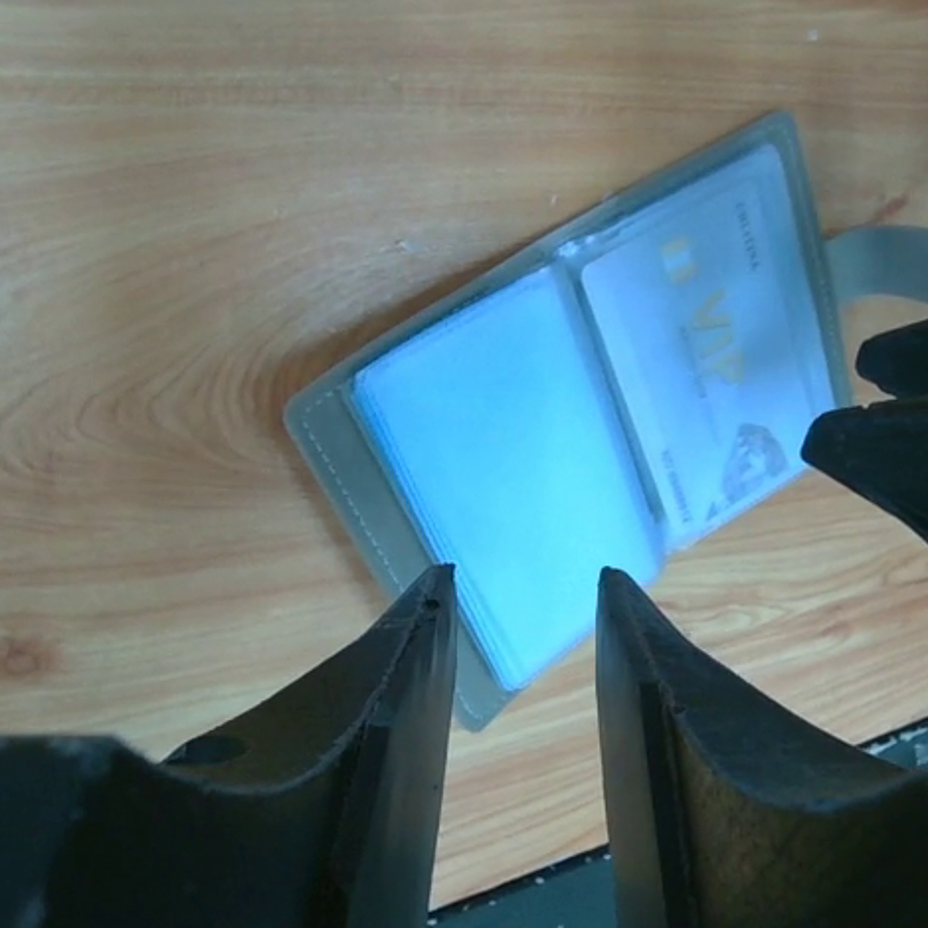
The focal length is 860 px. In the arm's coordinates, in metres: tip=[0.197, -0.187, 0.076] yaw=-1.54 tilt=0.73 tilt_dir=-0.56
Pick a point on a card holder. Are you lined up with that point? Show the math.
Card holder: pixel (570, 416)
Spot straight below the gripper: (415, 492)
Error right in the picture ≈ 0.042 m
Error up in the picture ≈ 0.014 m
Picture right, in the arm's axes = (cos(yaw), sin(yaw)) = (cos(-1.54), sin(-1.54)) = (0.031, -1.000)
Picture up, in the arm's axes = (-sin(yaw), cos(yaw)) = (1.000, 0.031)
Move = error right × picture right + error up × picture up = 0.042 × (0.031, -1.000) + 0.014 × (1.000, 0.031) = (0.015, -0.042) m
Goal = tip + move = (0.197, -0.187) + (0.015, -0.042) = (0.212, -0.229) m
Length of the move = √(0.015² + (-0.042)²) = 0.045 m
Lined up (within 0.02 m)? 0.045 ≥ 0.02, so no
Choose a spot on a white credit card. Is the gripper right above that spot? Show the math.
White credit card: pixel (699, 295)
Spot straight below the gripper: (415, 492)
Error right in the picture ≈ 0.080 m
Error up in the picture ≈ 0.043 m
Picture right, in the arm's axes = (cos(yaw), sin(yaw)) = (cos(-1.54), sin(-1.54)) = (0.031, -1.000)
Picture up, in the arm's axes = (-sin(yaw), cos(yaw)) = (1.000, 0.031)
Move = error right × picture right + error up × picture up = 0.080 × (0.031, -1.000) + 0.043 × (1.000, 0.031) = (0.045, -0.079) m
Goal = tip + move = (0.197, -0.187) + (0.045, -0.079) = (0.242, -0.266) m
Length of the move = √(0.045² + (-0.079)²) = 0.091 m
Lined up (within 0.02 m)? 0.091 ≥ 0.02, so no
